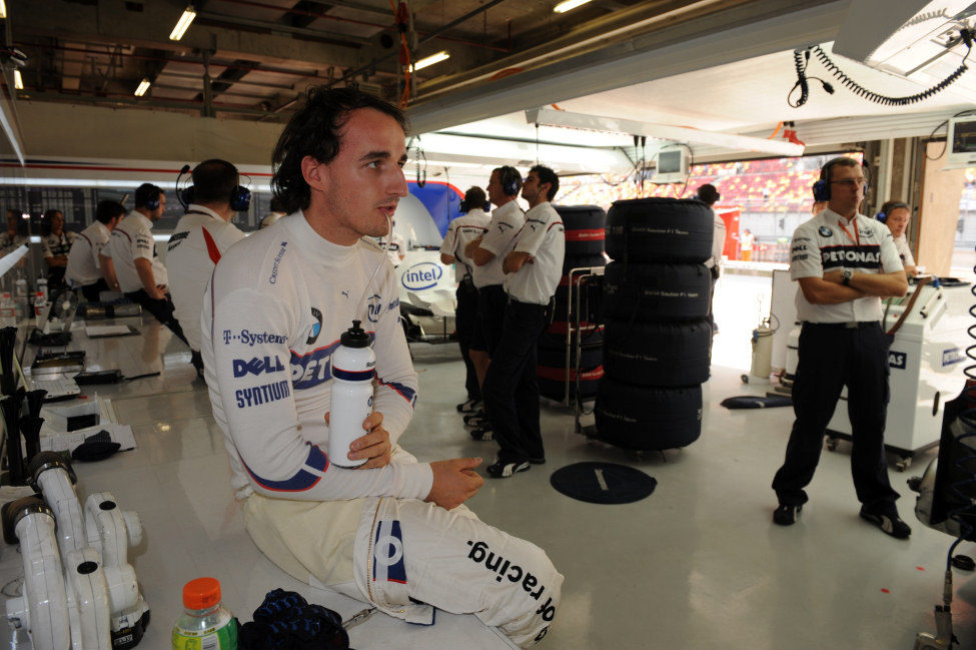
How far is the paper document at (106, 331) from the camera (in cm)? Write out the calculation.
Edges: (85, 331), (133, 330)
True span ≈ 38.9 cm
Span in pixels = √((133 − 85)² + (331 − 330)²) = 48 px
Focal length ≈ 620 px
Depth = focal length × true span / span in pixels = 620 × 38.9 / 48 = 502.5 cm
